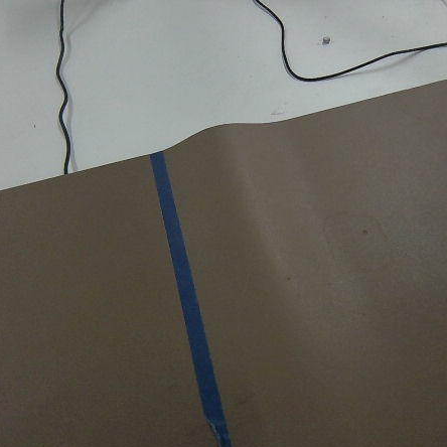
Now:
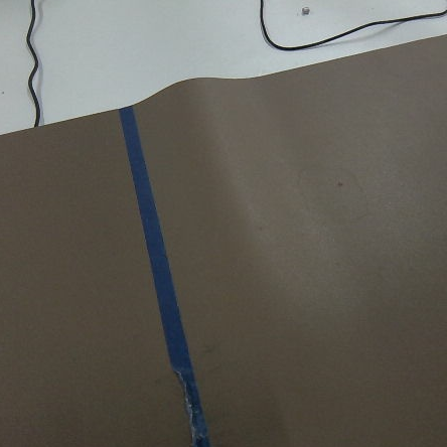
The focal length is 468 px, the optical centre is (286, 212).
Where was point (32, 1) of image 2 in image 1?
[61, 33]
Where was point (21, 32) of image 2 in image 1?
[51, 65]
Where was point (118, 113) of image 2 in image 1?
[149, 159]
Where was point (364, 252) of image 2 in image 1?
[390, 302]
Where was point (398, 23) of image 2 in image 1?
[418, 52]
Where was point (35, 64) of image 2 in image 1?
[65, 98]
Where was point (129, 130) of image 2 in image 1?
[160, 177]
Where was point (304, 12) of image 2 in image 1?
[325, 42]
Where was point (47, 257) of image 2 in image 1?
[86, 306]
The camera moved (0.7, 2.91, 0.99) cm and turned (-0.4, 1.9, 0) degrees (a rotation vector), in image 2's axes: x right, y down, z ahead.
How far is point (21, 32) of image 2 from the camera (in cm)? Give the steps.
Same point in image 1: (51, 65)
Lens distortion: small
Corrected for the turn = (51, 65) rotated by (0.4, -1.9, 0) degrees = (31, 59)
Parallax in y = 59 - 32 = 27 px
Pixels from centre = 59 - 212 = -153 px
Depth = (focal length · move down - pixels from centre · move ahead) / parallax = (468 · 2.91 - (-153) · 0.99) / 27 = (1361.88 - (-151.47)) / 27 = 1513.35 / 27 = 56.0 cm
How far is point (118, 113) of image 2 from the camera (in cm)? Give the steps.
Same point in image 1: (149, 159)
Lens distortion: small
Corrected for the turn = (149, 159) rotated by (0.4, -1.9, 0) degrees = (132, 155)
Parallax in y = 155 - 113 = 42 px
Pixels from centre = 155 - 212 = -57 px
Depth = (focal length · move down - pixels from centre · move ahead) / parallax = (468 · 2.91 - (-57) · 0.99) / 42 = (1361.88 - (-56.43)) / 42 = 1418.31 / 42 = 33.8 cm
